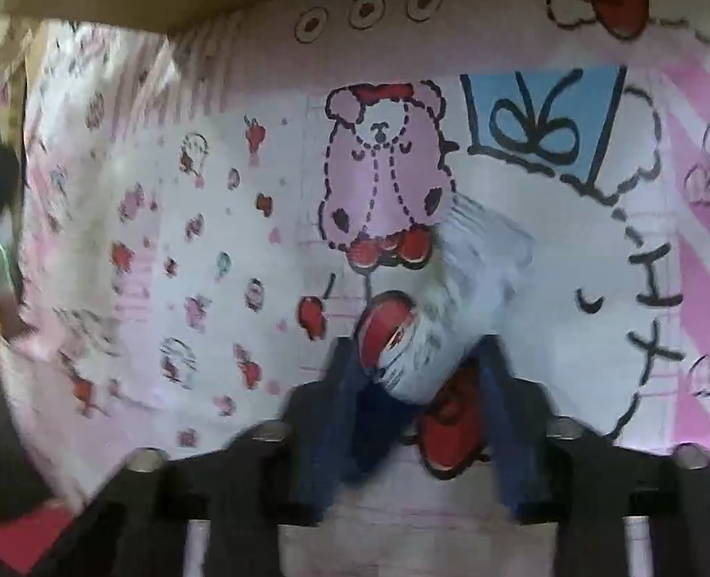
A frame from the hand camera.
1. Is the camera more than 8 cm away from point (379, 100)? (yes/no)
Yes
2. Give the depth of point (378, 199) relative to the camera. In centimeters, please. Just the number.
13.1
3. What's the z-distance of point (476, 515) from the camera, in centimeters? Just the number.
11.4
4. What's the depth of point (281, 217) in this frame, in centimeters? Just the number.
14.4
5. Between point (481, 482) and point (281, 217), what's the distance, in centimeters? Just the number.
10.6
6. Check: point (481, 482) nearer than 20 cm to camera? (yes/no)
Yes
